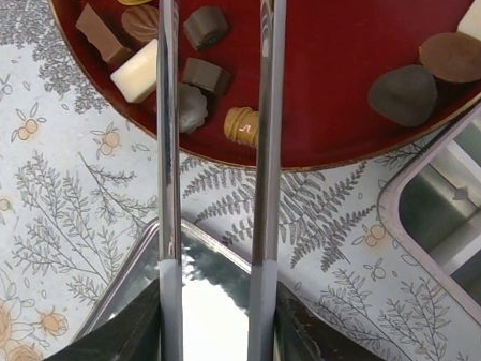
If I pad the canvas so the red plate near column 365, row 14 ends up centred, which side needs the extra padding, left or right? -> right
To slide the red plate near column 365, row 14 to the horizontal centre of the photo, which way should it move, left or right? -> left
